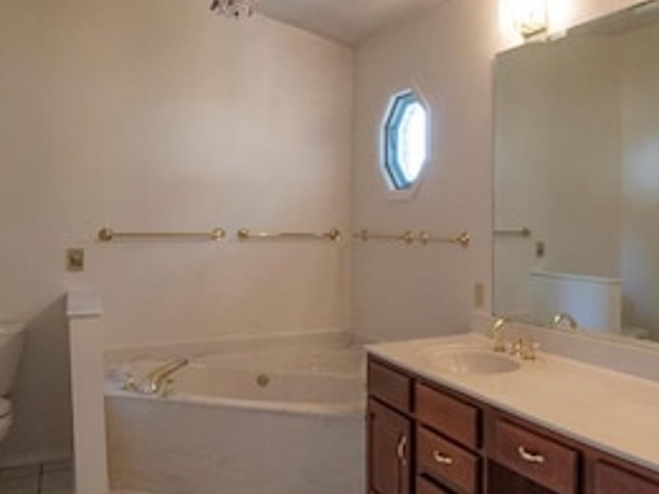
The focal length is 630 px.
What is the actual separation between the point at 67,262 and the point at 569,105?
8.79 ft

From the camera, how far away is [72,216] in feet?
12.1

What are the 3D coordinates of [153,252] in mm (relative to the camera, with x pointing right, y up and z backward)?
(-887, -26, -3808)

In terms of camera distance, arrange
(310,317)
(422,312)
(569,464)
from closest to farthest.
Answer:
1. (569,464)
2. (422,312)
3. (310,317)

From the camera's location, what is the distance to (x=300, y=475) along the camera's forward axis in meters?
2.85

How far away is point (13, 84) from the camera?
11.8ft

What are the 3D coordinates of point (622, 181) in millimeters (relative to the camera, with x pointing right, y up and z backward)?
(1001, 226, -1956)

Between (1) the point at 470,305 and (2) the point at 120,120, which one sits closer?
(1) the point at 470,305

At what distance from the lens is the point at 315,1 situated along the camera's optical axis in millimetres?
3450

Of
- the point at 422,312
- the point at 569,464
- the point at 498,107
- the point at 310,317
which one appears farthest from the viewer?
the point at 310,317

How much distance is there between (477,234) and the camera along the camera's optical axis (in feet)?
9.14

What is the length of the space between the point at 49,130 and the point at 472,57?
7.17ft

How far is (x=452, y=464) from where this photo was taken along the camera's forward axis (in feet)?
6.57

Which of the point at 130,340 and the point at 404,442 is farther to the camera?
the point at 130,340

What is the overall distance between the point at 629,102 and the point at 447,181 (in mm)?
1187

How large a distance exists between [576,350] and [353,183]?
2.20 metres

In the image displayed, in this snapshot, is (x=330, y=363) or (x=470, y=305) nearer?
(x=470, y=305)

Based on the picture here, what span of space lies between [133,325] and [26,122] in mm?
1143

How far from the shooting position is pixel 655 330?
184 cm

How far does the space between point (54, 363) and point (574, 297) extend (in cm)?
271

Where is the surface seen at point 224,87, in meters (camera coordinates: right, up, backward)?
(-0.53, 0.92, -3.86)

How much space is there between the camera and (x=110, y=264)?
148 inches

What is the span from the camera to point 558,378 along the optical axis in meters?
1.95
